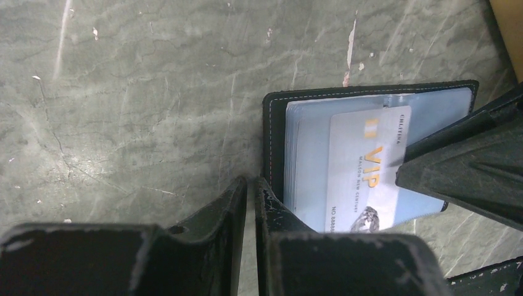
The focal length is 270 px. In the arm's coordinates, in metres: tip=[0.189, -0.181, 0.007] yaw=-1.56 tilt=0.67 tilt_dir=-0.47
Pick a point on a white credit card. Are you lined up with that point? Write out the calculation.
White credit card: pixel (367, 145)
Where the gripper would land if it went straight down: (247, 178)
Error right in the image ≈ 0.068 m
Error up in the image ≈ 0.018 m
Image right, in the arm's axes = (cos(yaw), sin(yaw)) = (cos(-1.56), sin(-1.56)) = (0.011, -1.000)
Image up, in the arm's axes = (-sin(yaw), cos(yaw)) = (1.000, 0.011)
Move = error right × image right + error up × image up = 0.068 × (0.011, -1.000) + 0.018 × (1.000, 0.011) = (0.019, -0.068) m
Goal = tip + move = (0.189, -0.181) + (0.019, -0.068) = (0.208, -0.249) m
Distance to move = √(0.019² + (-0.068)²) = 0.071 m
Lined up (within 0.02 m)? 0.071 ≥ 0.02, so no
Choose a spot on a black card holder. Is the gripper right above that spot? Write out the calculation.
Black card holder: pixel (277, 100)
Where the gripper would land if it went straight down: (247, 178)
Error right in the image ≈ 0.014 m
Error up in the image ≈ 0.045 m
Image right, in the arm's axes = (cos(yaw), sin(yaw)) = (cos(-1.56), sin(-1.56)) = (0.011, -1.000)
Image up, in the arm's axes = (-sin(yaw), cos(yaw)) = (1.000, 0.011)
Move = error right × image right + error up × image up = 0.014 × (0.011, -1.000) + 0.045 × (1.000, 0.011) = (0.045, -0.014) m
Goal = tip + move = (0.189, -0.181) + (0.045, -0.014) = (0.234, -0.195) m
Distance to move = √(0.045² + (-0.014)²) = 0.047 m
Lined up (within 0.02 m)? 0.047 ≥ 0.02, so no
